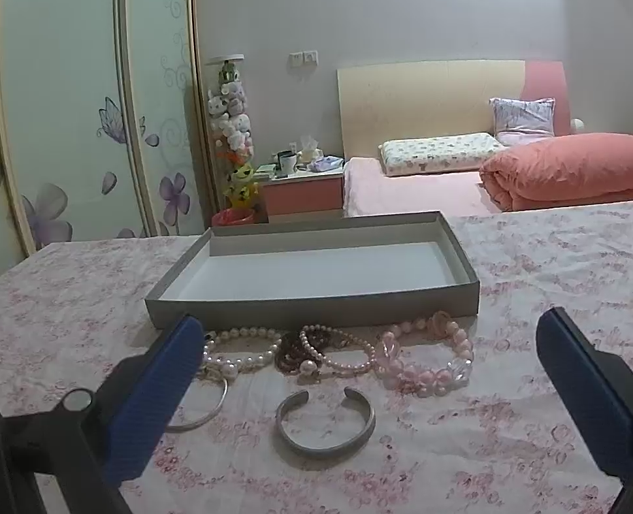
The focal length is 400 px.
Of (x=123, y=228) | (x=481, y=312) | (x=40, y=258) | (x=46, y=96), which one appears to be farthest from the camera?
(x=123, y=228)

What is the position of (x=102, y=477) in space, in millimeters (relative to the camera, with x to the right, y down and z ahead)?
(-38, 38, 54)

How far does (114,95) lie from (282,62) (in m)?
1.134

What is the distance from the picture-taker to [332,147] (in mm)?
2417

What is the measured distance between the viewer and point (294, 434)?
10.12 inches

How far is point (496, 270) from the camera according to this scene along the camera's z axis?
419 mm

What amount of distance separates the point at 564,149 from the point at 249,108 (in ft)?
6.014

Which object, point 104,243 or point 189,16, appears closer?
point 104,243

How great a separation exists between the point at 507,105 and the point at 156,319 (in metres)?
2.305

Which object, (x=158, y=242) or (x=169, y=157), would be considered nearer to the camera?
(x=158, y=242)

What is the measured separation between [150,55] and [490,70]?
6.394 ft

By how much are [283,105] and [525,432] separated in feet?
7.832

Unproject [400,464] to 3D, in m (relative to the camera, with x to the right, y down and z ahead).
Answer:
(0.046, 0.129, 0.220)

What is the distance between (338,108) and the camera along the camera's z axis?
7.583ft

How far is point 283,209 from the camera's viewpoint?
225.5 centimetres

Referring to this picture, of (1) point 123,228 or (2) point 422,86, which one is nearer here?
(1) point 123,228

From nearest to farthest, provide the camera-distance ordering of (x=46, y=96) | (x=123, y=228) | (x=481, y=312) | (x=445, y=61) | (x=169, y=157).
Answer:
1. (x=481, y=312)
2. (x=46, y=96)
3. (x=123, y=228)
4. (x=169, y=157)
5. (x=445, y=61)

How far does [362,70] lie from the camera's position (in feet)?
7.116

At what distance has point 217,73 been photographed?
219.4cm

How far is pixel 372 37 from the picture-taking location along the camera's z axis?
212.9cm

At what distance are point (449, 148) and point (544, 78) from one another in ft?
2.946

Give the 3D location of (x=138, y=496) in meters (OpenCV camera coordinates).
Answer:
(-0.120, 0.158, 0.208)

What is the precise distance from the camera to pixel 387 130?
227.5 cm
